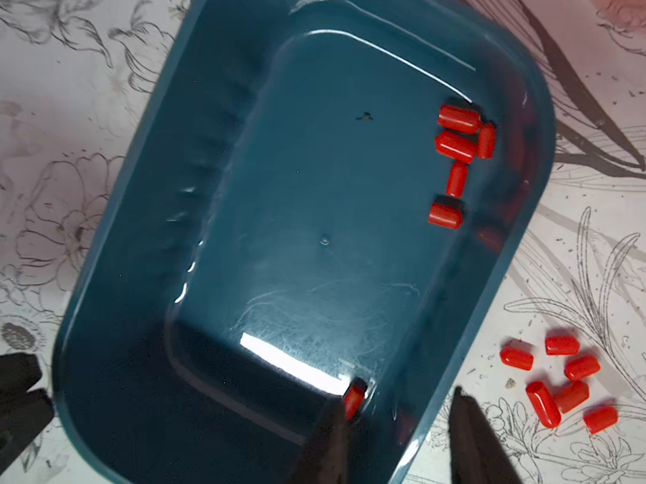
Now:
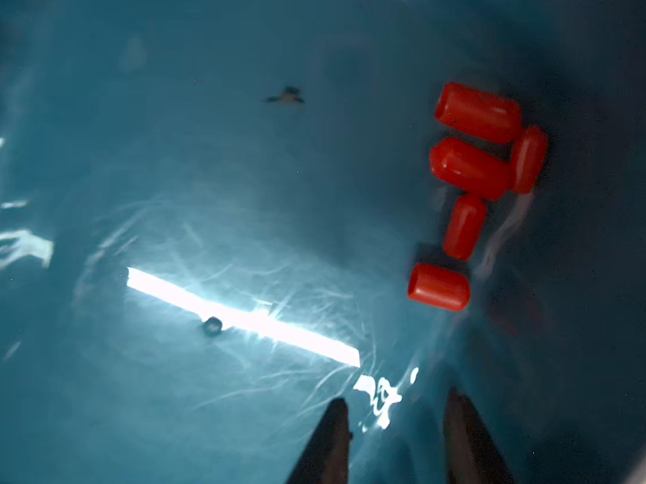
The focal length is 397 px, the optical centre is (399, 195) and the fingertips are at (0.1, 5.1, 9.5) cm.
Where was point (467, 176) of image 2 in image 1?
[455, 150]
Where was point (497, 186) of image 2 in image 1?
[471, 155]
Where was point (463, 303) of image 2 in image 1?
[457, 223]
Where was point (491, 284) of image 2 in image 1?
[474, 214]
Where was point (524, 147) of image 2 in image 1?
[483, 133]
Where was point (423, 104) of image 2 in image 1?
[432, 116]
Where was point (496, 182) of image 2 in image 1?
[470, 153]
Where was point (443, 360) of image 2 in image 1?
[455, 261]
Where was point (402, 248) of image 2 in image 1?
[426, 194]
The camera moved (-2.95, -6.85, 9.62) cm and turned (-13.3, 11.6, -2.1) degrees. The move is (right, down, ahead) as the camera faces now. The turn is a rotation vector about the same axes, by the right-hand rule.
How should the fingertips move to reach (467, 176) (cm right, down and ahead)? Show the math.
Match in image 1: (455, 150)
Lens distortion: small
Corrected for the turn = (455, 150) rotated by (13.3, -11.6, 2.1) degrees = (378, 54)
Parallax in y = 54 - 176 = -122 px
Pixels from centre = 54 - 195 = -141 px
Depth = (focal length × move down - pixels from centre × move ahead) / parallax = (397 × (-6.85) - (-141) × 9.62) / (-122) = (-2719.45 - (-1356.42)) / (-122) = -1363.03 / (-122) = 11.2 cm
Right of the camera = (x - centre x) × depth / focal length = (467 - 399) × 11.2 / 397 = 1.9 cm
Down from the camera = (y - centre y) × depth / focal length = (176 - 195) × 11.2 / 397 = -0.5 cm
Offset = (right, down, depth) - fingertips = (1.9, -0.5, 11.2) - (0.1, 5.1, 9.5) = (1.8, -5.6, 1.7) cm
Would the fingertips close on that exact spot? no
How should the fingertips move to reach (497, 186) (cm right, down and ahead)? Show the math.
Match in image 1: (471, 155)
Lens distortion: small
Corrected for the turn = (471, 155) rotated by (13.3, -11.6, 2.1) degrees = (394, 60)
Parallax in y = 60 - 186 = -126 px
Pixels from centre = 60 - 195 = -135 px
Depth = (focal length × move down - pixels from centre × move ahead) / parallax = (397 × (-6.85) - (-135) × 9.62) / (-126) = (-2719.45 - (-1298.7)) / (-126) = -1420.75 / (-126) = 11.3 cm
Right of the camera = (x - centre x) × depth / focal length = (497 - 399) × 11.3 / 397 = 2.8 cm
Down from the camera = (y - centre y) × depth / focal length = (186 - 195) × 11.3 / 397 = -0.3 cm
Offset = (right, down, depth) - fingertips = (2.8, -0.3, 11.3) - (0.1, 5.1, 9.5) = (2.7, -5.4, 1.8) cm
Would the fingertips close on that exact spot? no
